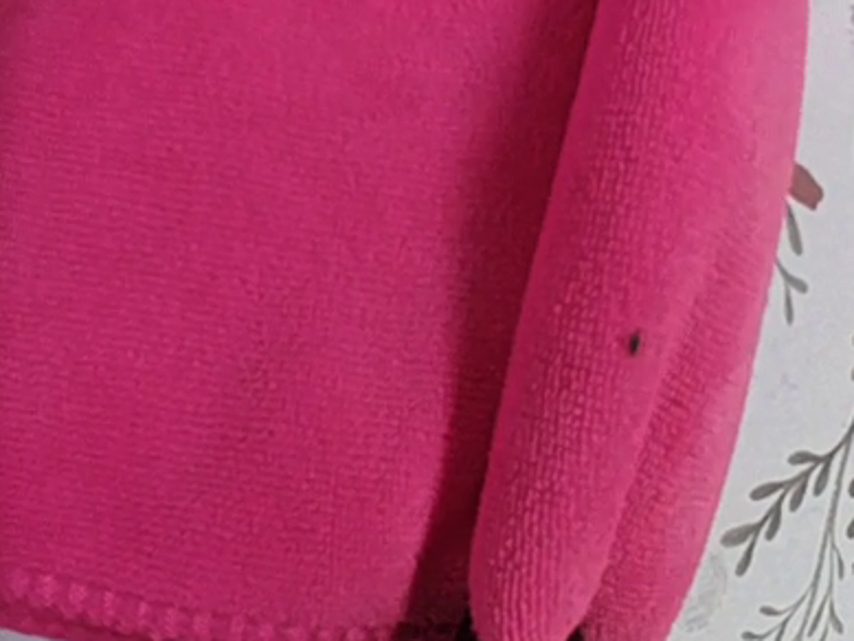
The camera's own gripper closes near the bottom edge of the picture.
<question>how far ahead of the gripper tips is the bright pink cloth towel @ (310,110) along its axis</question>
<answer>The bright pink cloth towel @ (310,110) is 2.6 centimeters ahead.</answer>
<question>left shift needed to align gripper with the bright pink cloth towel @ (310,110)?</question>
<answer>yes</answer>
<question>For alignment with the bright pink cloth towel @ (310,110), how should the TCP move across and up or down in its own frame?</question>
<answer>The in-plane displacement from the gripper axis to the bright pink cloth towel @ (310,110) amounts to 2.6 centimeters left and 6.5 centimeters up.</answer>
